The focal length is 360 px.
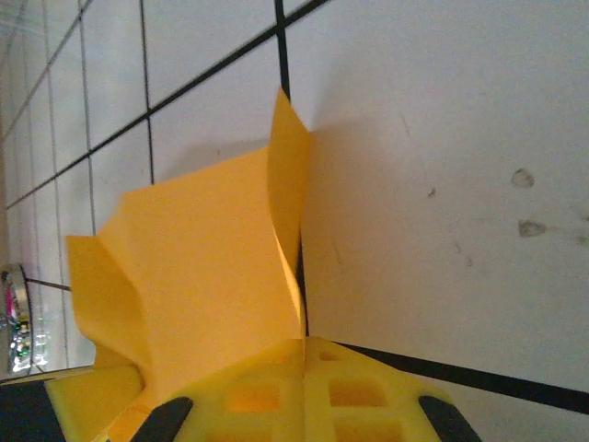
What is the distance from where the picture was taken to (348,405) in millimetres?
72

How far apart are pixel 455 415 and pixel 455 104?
0.061 m

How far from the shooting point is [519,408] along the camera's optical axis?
7.2 centimetres

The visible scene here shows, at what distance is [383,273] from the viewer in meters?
0.093

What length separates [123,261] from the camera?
0.190 meters

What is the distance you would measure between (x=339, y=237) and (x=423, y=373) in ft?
0.131

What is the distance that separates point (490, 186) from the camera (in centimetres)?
7.4

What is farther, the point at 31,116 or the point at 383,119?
the point at 31,116

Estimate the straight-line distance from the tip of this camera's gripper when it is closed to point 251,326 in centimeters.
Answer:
3.8

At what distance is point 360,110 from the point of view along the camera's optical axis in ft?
0.312

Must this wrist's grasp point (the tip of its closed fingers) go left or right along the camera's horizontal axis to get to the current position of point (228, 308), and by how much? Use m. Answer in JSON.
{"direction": "left", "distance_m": 0.026}

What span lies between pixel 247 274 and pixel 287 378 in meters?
0.060

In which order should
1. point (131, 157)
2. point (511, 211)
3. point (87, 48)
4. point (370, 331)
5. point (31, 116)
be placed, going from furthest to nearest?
point (31, 116) → point (87, 48) → point (131, 157) → point (370, 331) → point (511, 211)

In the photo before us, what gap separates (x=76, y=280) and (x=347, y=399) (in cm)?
16.8

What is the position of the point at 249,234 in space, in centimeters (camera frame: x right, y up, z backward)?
(-1.5, -0.3, -12.4)

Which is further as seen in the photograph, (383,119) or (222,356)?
(222,356)

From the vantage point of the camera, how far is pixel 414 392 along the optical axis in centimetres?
6.4

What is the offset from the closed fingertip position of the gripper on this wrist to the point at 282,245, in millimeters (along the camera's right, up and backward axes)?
(-6, 28, -17)

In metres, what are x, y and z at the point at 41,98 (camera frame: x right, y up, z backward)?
(-0.248, 0.124, -0.354)

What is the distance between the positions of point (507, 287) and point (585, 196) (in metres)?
0.022

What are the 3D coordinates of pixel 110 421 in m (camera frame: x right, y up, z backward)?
(-0.085, -0.091, -0.166)

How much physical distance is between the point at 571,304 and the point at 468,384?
0.027m

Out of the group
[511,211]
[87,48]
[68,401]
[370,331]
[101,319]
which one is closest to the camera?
[511,211]

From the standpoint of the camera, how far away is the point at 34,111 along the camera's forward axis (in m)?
0.380

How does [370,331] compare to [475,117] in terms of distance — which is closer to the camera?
[475,117]

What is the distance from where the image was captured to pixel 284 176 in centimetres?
10.4

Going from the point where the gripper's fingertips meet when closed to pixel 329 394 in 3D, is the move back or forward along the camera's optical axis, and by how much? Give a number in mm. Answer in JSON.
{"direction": "back", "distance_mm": 27}
